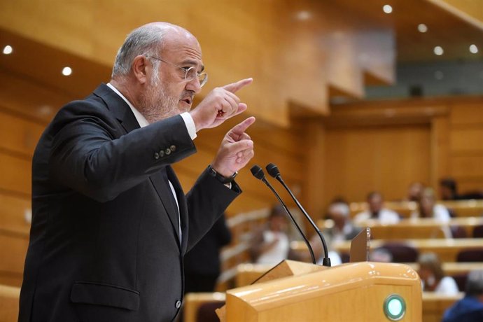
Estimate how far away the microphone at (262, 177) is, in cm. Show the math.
Edge pixels: (252, 166), (316, 261)
Real size parallel to the image plane ~ 23.3 cm
Size in pixels = sqrt((316 - 252)**2 + (261 - 166)**2) = 115 px
Focal length ~ 1520 px
Depth = focal length * real size / size in pixels = 1520 * 23.3 / 115 = 308.0 cm
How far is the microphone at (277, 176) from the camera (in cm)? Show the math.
Edge pixels: (269, 163), (330, 263)
Real size parallel to the image plane ~ 23.5 cm
Size in pixels = sqrt((330 - 269)**2 + (263 - 163)**2) = 117 px
Depth = focal length * real size / size in pixels = 1520 * 23.5 / 117 = 305.3 cm
